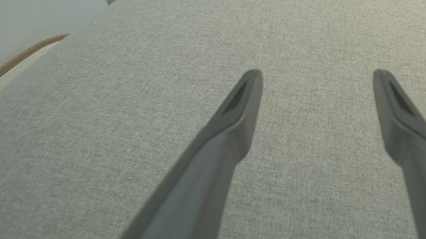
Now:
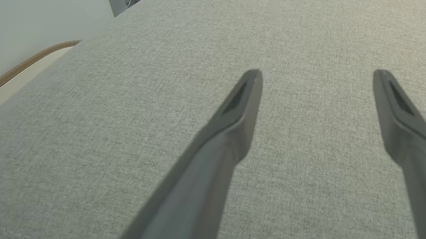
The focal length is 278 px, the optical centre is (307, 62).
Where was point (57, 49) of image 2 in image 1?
[50, 43]
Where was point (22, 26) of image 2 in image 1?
[11, 20]
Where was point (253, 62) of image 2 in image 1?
[249, 60]
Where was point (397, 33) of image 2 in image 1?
[405, 24]
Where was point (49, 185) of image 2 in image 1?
[23, 205]
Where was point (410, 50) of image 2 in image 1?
[421, 42]
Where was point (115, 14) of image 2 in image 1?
[109, 5]
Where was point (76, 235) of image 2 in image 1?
out of view
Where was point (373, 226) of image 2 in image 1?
out of view
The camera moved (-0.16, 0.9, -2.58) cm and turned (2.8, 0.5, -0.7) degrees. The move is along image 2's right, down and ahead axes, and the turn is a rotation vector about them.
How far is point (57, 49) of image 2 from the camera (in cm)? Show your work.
Same point in image 1: (50, 43)
Lens distortion: too large to triangulate
Depth ≈ 57.6 cm
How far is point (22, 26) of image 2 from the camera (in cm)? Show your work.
Same point in image 1: (11, 20)
Lens distortion: too large to triangulate
Depth ≈ 50.8 cm
